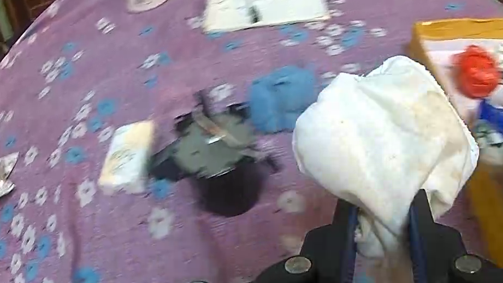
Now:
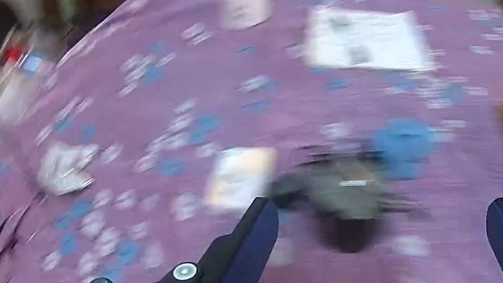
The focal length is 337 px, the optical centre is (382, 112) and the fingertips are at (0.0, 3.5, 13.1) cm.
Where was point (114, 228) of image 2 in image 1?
[32, 225]
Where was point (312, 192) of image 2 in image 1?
[177, 154]
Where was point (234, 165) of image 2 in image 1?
[121, 142]
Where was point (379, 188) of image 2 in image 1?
[237, 141]
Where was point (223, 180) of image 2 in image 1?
[113, 159]
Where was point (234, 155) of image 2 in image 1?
[123, 132]
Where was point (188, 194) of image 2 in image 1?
[88, 179]
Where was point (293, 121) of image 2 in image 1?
[184, 89]
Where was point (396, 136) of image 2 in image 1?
[270, 87]
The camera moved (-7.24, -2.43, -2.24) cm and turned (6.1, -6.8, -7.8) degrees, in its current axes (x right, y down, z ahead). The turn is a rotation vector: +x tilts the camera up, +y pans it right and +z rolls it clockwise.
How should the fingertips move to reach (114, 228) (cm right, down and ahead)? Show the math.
In image 1: (32, 225)
Lens distortion: too large to triangulate
Estimated depth ≈ 21.5 cm
Right of the camera ≈ -23.8 cm
Down from the camera ≈ 10.3 cm
Offset = (right, down, depth) - fingertips = (-23.8, 10.3, 21.5) - (0.0, 3.5, 13.1) = (-23.8, 6.8, 8.4) cm
Between the fingers? no
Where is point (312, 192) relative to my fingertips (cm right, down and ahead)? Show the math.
In image 1: (177, 154)
Lens distortion: too large to triangulate
Estimated depth ≈ 23.5 cm
Right of the camera ≈ -5.1 cm
Down from the camera ≈ 5.8 cm
Offset = (right, down, depth) - fingertips = (-5.1, 5.8, 23.5) - (0.0, 3.5, 13.1) = (-5.1, 2.3, 10.4) cm
Between the fingers? no
